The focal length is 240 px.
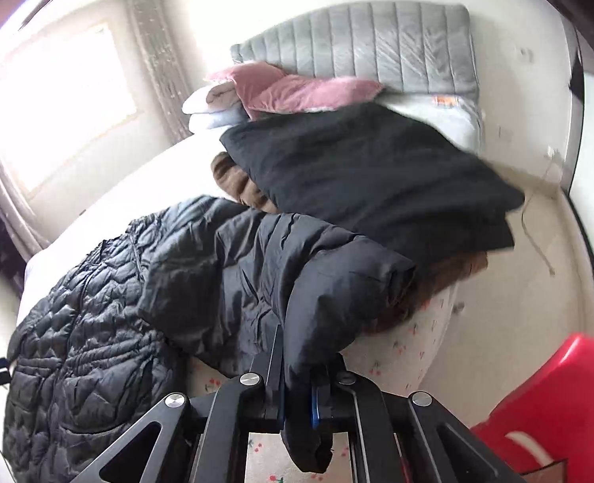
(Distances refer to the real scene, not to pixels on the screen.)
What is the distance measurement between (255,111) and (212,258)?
1326 mm

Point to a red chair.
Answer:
(552, 407)

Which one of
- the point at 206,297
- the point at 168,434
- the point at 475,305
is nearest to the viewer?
the point at 168,434

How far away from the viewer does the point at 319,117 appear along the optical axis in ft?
1.645

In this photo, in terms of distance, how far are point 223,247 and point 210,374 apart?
13.4 cm

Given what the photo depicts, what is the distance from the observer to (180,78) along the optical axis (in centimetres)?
201.8

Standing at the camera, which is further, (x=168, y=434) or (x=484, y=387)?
(x=484, y=387)

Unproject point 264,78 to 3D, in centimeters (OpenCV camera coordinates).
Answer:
(-20.7, -105.7, 131.3)

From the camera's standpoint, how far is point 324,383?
0.239 ft

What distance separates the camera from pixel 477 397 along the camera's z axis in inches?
15.31

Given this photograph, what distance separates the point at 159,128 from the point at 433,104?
2529 millimetres

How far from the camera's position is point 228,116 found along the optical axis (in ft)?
4.531

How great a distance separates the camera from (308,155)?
329 mm

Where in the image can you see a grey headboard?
[370,45]

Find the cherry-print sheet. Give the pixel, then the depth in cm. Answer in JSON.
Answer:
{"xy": [401, 347], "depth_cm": 19.3}

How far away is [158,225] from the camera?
1.446 ft

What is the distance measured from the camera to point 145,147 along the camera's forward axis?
2.102 m

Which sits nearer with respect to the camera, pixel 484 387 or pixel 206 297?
pixel 206 297

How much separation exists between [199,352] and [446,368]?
596 mm

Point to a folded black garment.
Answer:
(370, 176)

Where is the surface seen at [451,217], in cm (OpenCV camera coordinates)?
(13.9, -2.5, 19.0)
